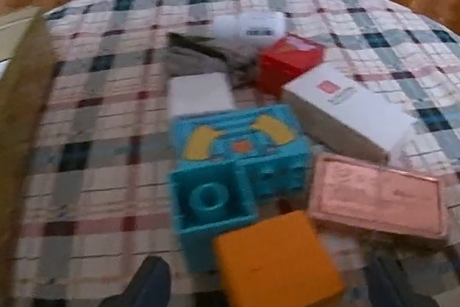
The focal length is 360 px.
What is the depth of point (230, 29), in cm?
25.7
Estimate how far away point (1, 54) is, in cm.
24.6
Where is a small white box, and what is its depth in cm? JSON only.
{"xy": [348, 117], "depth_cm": 19.8}
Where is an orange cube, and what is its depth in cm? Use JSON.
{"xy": [283, 286], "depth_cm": 12.0}
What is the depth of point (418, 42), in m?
0.304
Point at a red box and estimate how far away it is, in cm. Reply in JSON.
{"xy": [293, 56], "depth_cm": 22.9}
